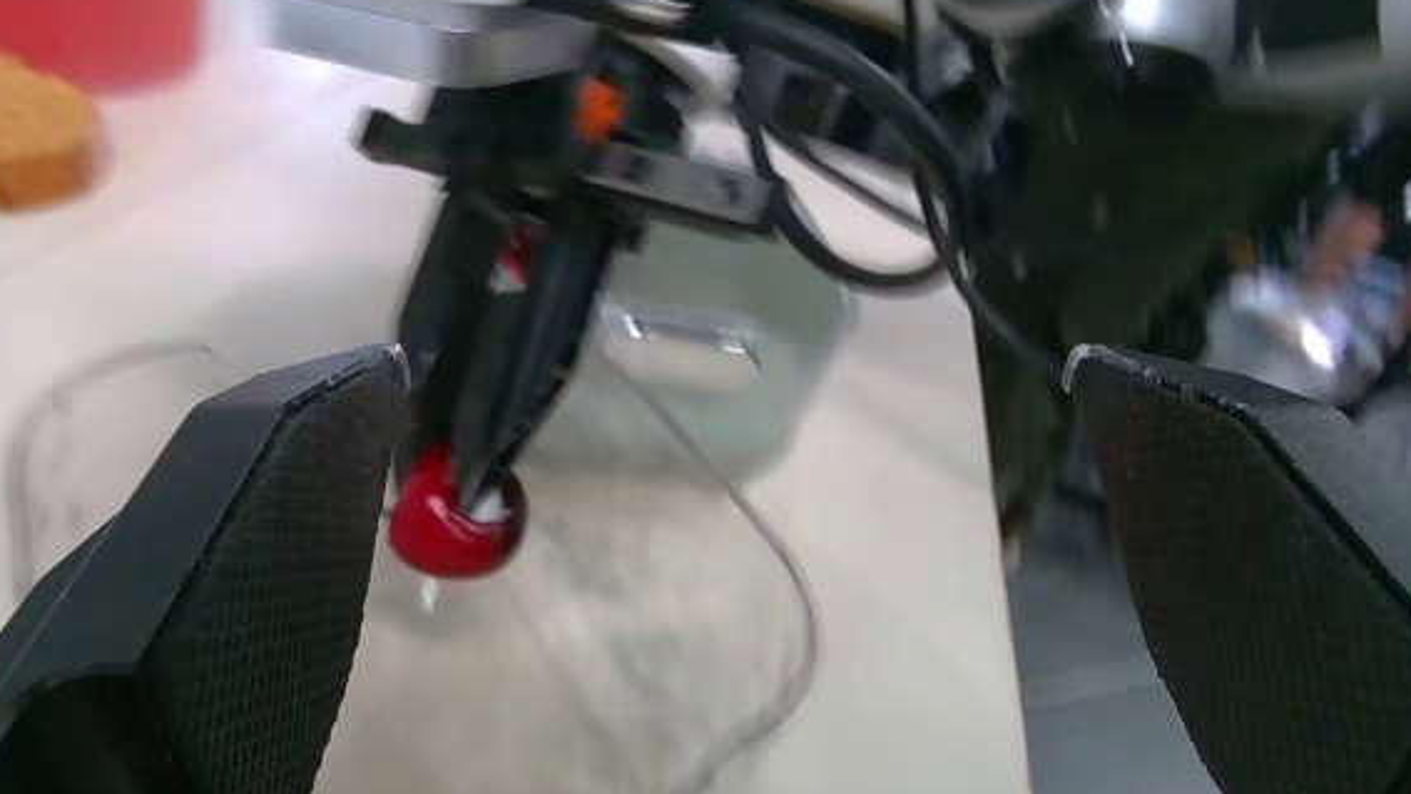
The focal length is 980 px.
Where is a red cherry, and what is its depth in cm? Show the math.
Location: (436, 538)
Endpoints: (400, 495), (518, 543)
Span in the image = sqrt((518 - 400)^2 + (543 - 495)^2) = 127 px
True span: about 2.8 cm
Distance from the camera = focal length * true span / span in the image = 980 * 2.8 / 127 = 21.6 cm
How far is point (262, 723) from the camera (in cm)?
6.7
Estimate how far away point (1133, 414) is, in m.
0.091
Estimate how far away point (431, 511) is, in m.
0.207
